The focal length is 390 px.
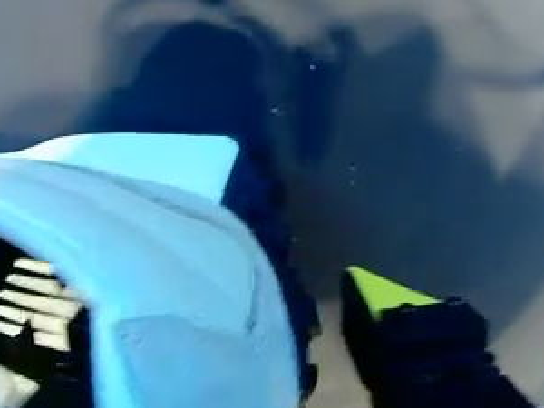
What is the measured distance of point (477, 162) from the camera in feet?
0.51

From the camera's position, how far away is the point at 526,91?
5.96 inches

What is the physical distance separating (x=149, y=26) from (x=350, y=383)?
183 millimetres

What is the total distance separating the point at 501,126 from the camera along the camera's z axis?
0.503 ft

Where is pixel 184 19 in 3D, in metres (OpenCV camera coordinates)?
(-0.034, -0.068, 0.129)

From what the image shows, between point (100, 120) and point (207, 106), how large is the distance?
0.04 m

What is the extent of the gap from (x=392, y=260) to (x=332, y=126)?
64mm

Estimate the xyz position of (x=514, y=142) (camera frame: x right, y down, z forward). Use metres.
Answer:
(0.116, -0.024, 0.156)

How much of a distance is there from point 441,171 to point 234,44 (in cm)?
10.1

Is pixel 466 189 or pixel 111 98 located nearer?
pixel 111 98

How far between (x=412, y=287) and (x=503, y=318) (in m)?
0.07

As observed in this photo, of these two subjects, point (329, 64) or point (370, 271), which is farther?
point (370, 271)

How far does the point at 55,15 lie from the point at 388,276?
0.18 metres

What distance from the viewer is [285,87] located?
0.456 feet

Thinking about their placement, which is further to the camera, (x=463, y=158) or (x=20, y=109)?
(x=463, y=158)

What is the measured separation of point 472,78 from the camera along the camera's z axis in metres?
0.15

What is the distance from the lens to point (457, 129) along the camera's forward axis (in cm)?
15.1

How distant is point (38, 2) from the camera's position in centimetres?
12.0

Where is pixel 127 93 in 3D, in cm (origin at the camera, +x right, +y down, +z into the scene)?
(-5.5, -4.0, 13.3)

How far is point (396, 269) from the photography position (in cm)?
16.1

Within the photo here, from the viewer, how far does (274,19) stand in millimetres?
132
